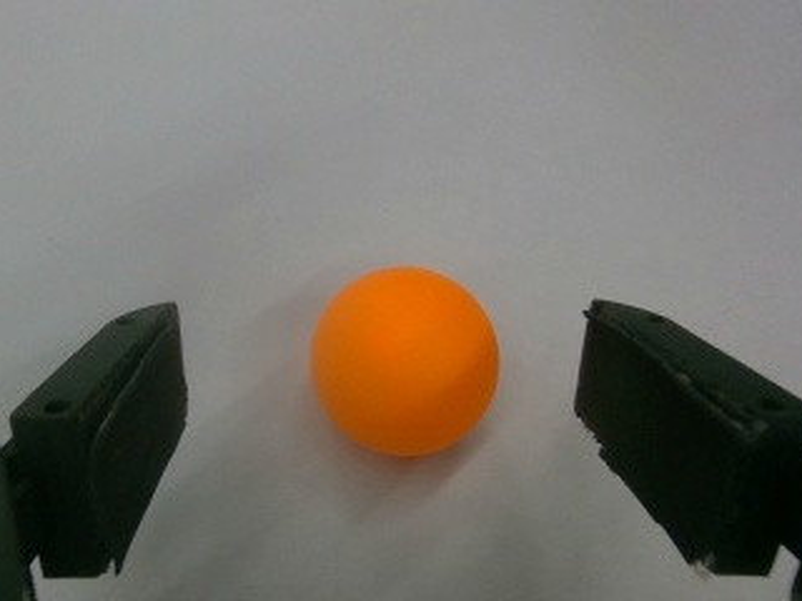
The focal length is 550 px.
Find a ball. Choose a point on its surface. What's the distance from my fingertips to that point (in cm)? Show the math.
Where the fingertips would meet: at (375, 336), depth: about 11.4 cm
Ball: at (404, 361), depth: about 10.1 cm
Ahead = object depth - fingertip depth = 10.1 - 11.4 = -1.3 cm
Right of the fingertips: about 0.5 cm
Down from the fingertips: about 0.4 cm
Straight-line distance = sqrt(ahead^2 + right^2 + down^2) = sqrt((-1.3)^2 + 0.5^2 + 0.4^2) = 1.4 cm
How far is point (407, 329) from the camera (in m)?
0.102
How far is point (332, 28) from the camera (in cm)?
20.8
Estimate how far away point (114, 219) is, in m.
0.152
